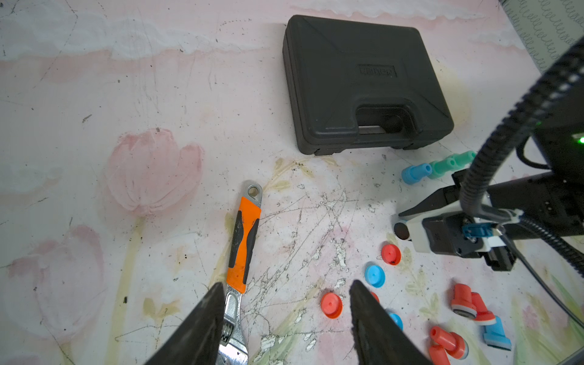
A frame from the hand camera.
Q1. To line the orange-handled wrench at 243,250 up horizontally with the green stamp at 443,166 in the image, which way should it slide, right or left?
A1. Right.

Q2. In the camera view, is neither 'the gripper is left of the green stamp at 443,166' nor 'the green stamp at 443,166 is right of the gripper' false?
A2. Yes.

